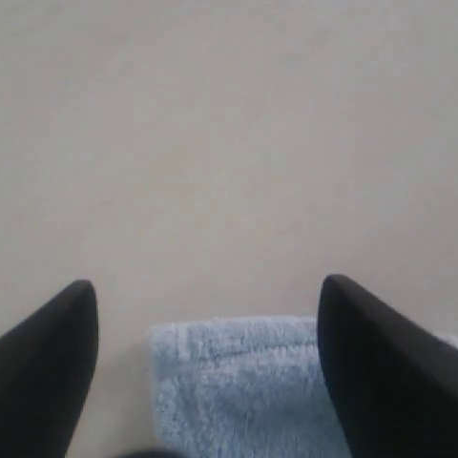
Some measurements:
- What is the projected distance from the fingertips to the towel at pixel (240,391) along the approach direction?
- Approx. 5.5 centimeters.
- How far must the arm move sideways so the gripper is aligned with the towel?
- It comes to 1.2 centimeters to the right.
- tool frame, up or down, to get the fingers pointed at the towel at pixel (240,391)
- It's down.
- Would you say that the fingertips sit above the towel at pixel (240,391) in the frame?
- Yes.
